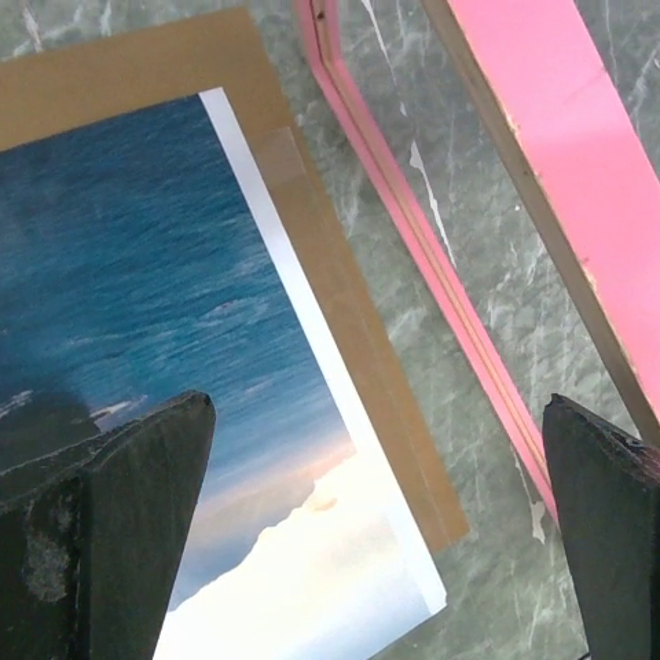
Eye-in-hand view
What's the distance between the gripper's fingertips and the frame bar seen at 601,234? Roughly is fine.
3 in
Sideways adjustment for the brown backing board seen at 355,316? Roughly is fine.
1 in left
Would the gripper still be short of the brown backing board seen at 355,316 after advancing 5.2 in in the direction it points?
yes
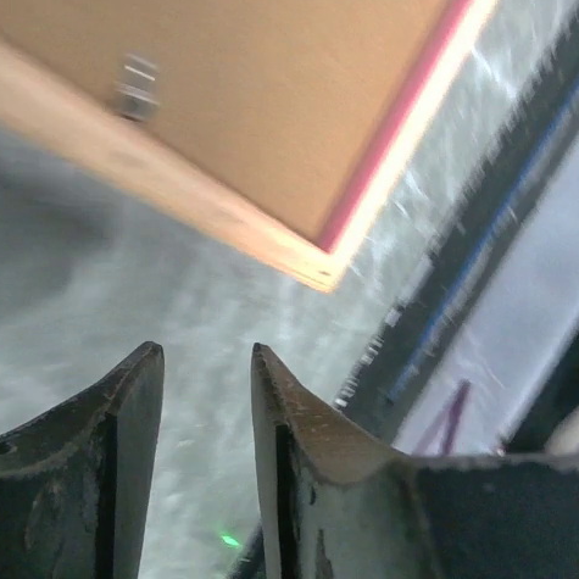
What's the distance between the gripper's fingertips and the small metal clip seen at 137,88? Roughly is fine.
3 in
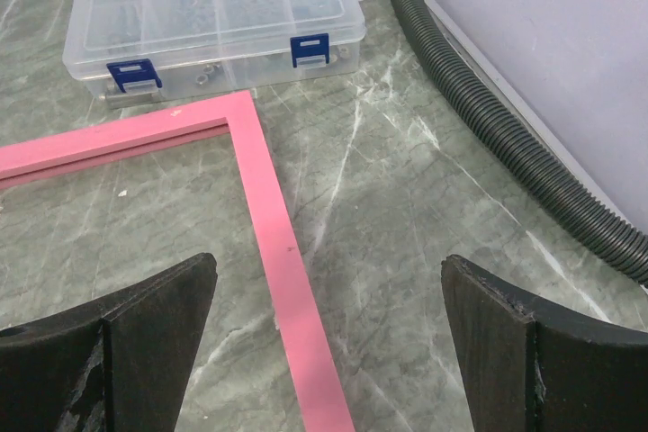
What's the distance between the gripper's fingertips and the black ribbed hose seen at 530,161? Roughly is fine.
6 in
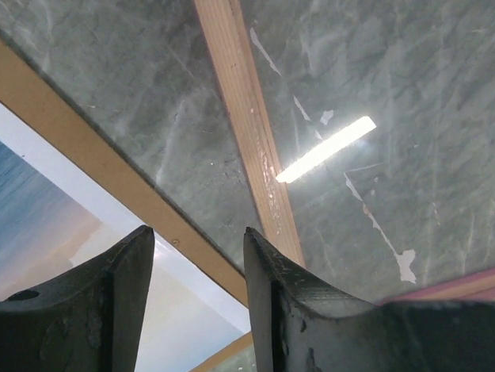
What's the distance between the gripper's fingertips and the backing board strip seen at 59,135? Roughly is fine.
4 in
